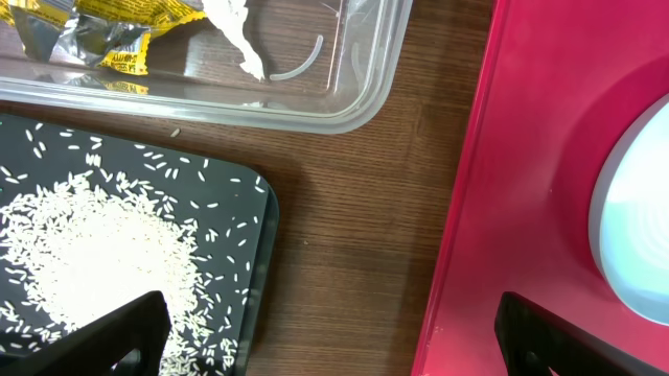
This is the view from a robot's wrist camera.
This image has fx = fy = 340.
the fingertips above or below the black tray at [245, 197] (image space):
below
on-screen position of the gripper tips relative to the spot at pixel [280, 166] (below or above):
below
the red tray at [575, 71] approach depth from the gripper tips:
15.3 cm
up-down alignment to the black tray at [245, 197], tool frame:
2.6 cm down
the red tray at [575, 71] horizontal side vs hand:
right
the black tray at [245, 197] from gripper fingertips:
13.4 cm
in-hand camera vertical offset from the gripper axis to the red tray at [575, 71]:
4.6 cm up
